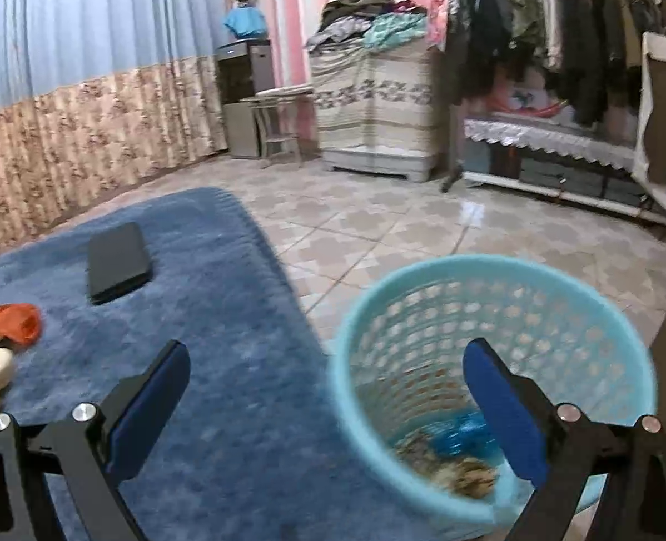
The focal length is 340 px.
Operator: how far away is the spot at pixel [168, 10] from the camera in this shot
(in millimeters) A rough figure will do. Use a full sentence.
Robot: The z-distance from the camera to the spot at pixel [168, 10] is 1948 mm.
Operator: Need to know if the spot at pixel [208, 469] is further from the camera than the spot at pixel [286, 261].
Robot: Nope
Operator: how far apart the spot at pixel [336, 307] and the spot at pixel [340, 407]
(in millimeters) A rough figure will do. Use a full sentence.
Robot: The Euclidean distance from the spot at pixel [336, 307] to the spot at pixel [340, 407] measures 869 mm.
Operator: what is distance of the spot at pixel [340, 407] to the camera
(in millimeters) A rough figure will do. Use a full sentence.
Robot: From where the picture was taken, the spot at pixel [340, 407] is about 189 mm away.
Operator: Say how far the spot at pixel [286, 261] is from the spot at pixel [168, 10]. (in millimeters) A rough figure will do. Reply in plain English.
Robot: Straight-line distance, the spot at pixel [286, 261] to the spot at pixel [168, 10]: 2458 mm.
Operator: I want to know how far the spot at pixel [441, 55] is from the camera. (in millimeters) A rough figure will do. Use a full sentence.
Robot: The spot at pixel [441, 55] appears at a camera distance of 1530 mm.
